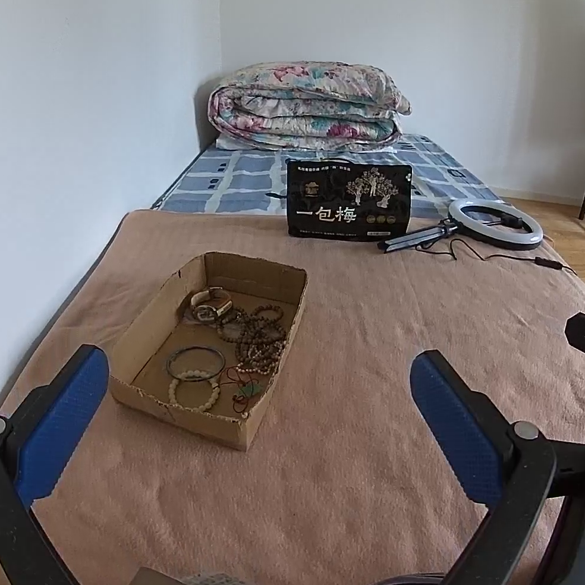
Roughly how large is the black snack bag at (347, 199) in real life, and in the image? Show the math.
Physical span ~ 23.6 cm
Edges: (286, 198), (410, 202)
Apparent span = sqrt((410 - 286)**2 + (202 - 198)**2) = 124 px
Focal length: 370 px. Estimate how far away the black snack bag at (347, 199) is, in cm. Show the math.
Depth = focal length * physical span / apparent span = 370 * 23.6 / 124 = 70.4 cm
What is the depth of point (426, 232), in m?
0.669
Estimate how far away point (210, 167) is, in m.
1.169
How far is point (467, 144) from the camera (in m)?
1.681
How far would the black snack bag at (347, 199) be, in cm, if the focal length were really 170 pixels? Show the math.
Depth = focal length * physical span / apparent span = 170 * 23.6 / 124 = 32.4 cm
